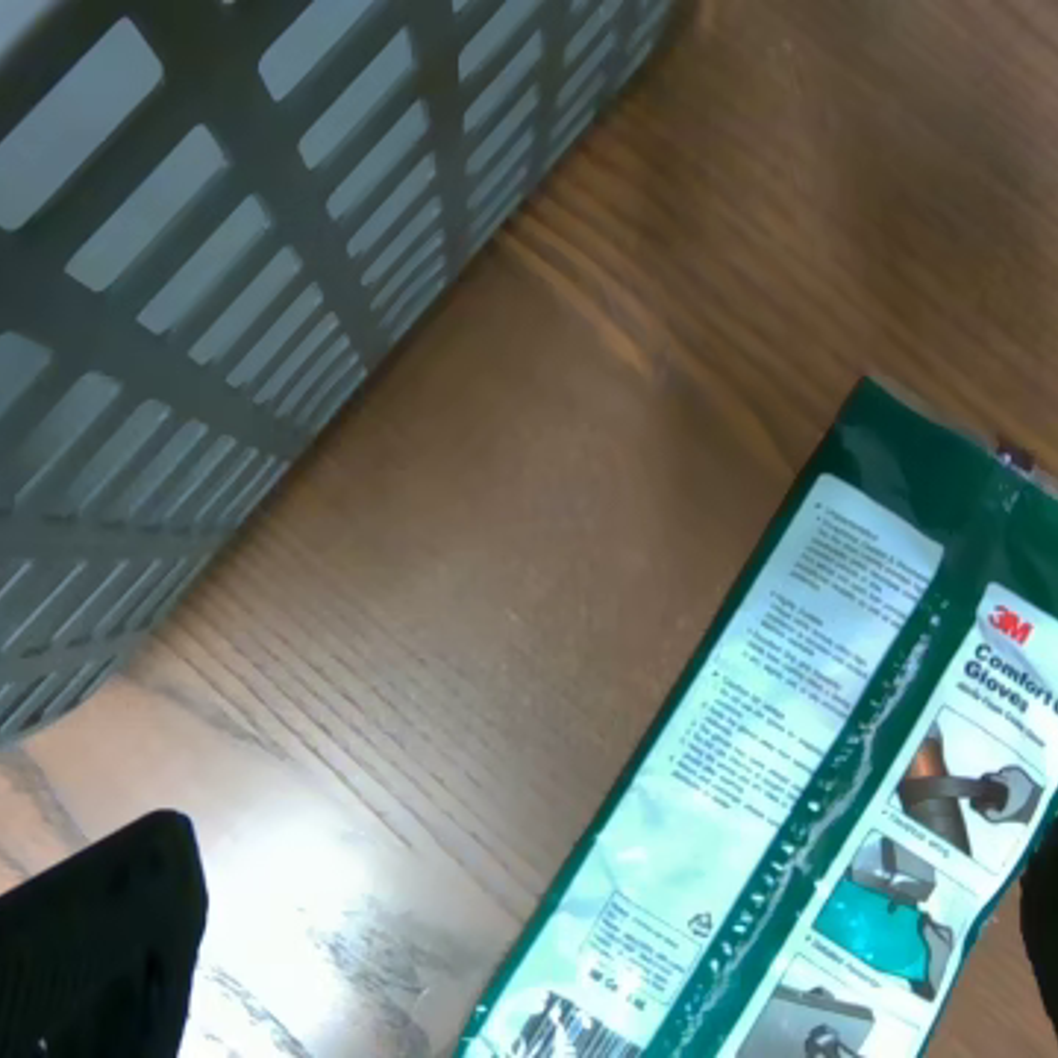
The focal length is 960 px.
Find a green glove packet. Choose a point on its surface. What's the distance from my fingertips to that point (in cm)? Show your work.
Where the fingertips would meet: pixel (598, 869), depth ≈ 9.5 cm
Green glove packet: pixel (865, 794), depth ≈ 32.3 cm
Ahead = object depth − fingertip depth = 32.3 − 9.5 = 22.8 cm
Right of the fingertips ≈ 8.8 cm
Down from the fingertips ≈ 5.6 cm
Distance = √(ahead² + right² + down²) = √(22.8² + 8.8² + 5.6²) = 25.1 cm
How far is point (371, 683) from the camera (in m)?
0.331
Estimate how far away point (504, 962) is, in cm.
32.3
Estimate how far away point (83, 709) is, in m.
0.324
